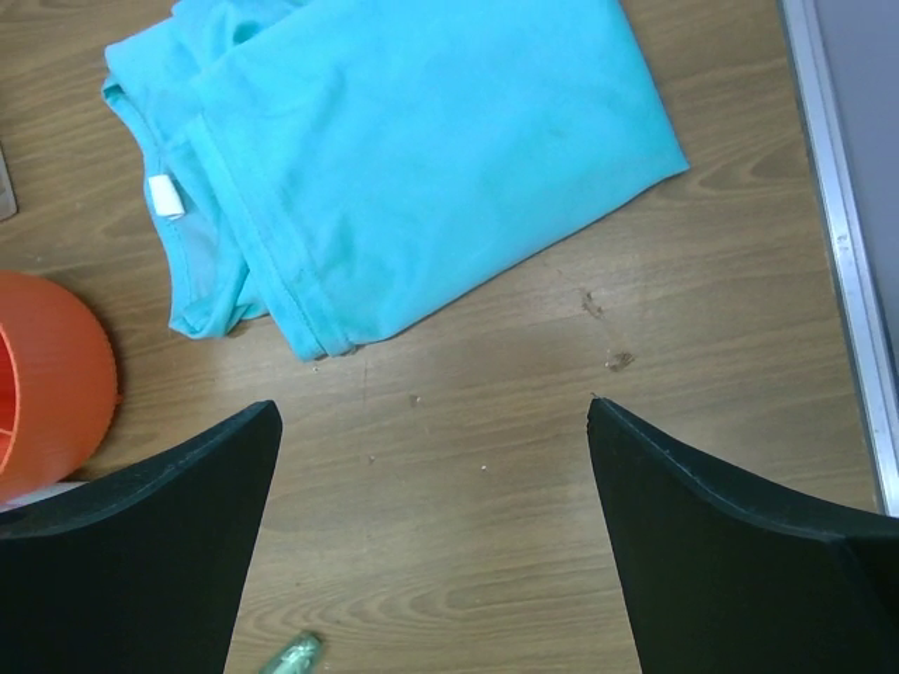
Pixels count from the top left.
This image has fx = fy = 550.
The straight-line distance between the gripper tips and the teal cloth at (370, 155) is twenty-two centimetres.
